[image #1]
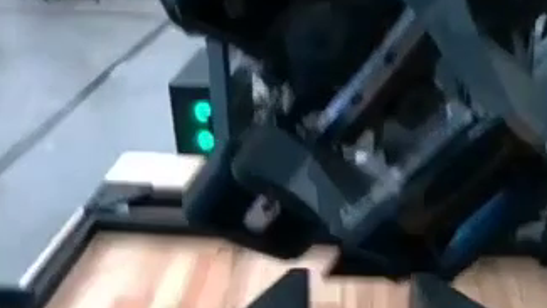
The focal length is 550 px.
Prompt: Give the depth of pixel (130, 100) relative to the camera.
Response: 3.30 meters

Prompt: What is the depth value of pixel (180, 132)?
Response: 2.15 meters

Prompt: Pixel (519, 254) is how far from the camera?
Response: 0.56 meters

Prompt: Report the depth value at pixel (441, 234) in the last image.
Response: 0.13 meters

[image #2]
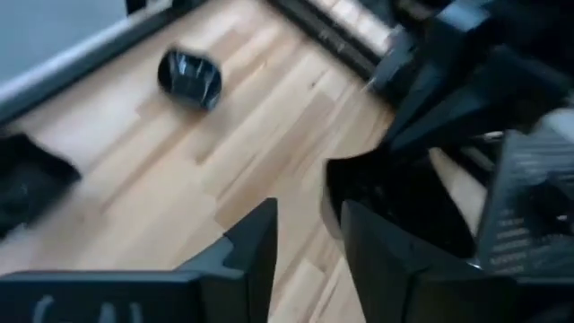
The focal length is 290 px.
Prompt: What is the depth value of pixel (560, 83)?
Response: 0.13 meters

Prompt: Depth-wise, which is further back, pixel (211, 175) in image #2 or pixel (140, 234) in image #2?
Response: Pixel (211, 175) in image #2

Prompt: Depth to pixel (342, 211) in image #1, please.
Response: 0.16 meters

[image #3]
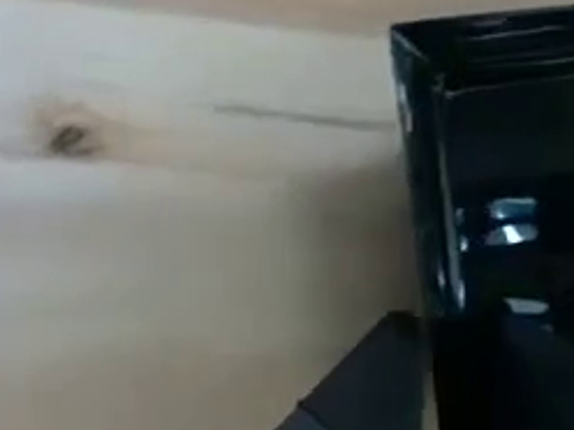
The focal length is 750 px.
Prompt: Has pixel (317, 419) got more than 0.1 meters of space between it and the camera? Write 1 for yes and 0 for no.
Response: 0

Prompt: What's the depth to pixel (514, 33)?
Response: 0.09 meters

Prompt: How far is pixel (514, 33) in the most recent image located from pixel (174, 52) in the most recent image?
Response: 0.05 meters

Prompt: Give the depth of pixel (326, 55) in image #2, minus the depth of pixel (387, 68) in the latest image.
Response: 0.43 meters

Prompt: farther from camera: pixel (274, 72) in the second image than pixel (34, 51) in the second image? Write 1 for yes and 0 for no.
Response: 0

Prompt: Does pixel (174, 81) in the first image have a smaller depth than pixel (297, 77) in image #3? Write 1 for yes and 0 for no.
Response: 0

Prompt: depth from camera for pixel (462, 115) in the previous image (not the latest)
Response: 0.15 meters

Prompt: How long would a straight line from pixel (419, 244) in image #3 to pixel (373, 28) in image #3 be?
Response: 0.04 meters

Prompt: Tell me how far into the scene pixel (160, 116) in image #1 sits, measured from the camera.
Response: 3.07 meters

